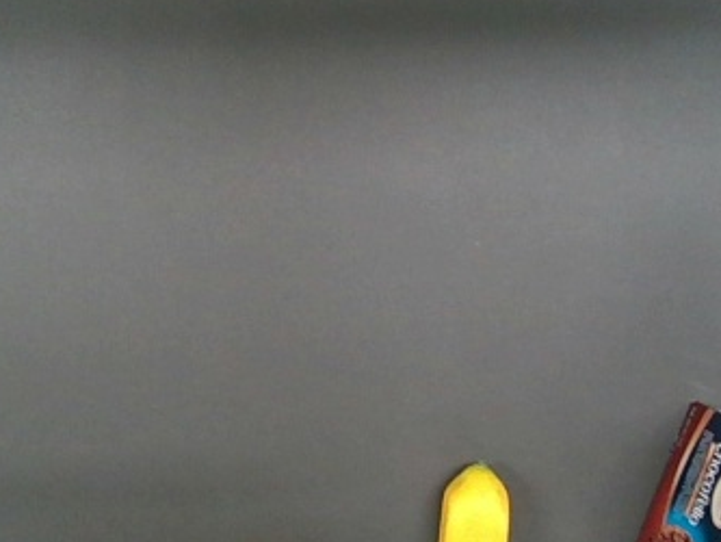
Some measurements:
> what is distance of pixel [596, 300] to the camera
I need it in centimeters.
61
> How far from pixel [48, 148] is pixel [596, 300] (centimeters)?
41
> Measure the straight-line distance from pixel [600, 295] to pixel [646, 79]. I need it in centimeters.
15
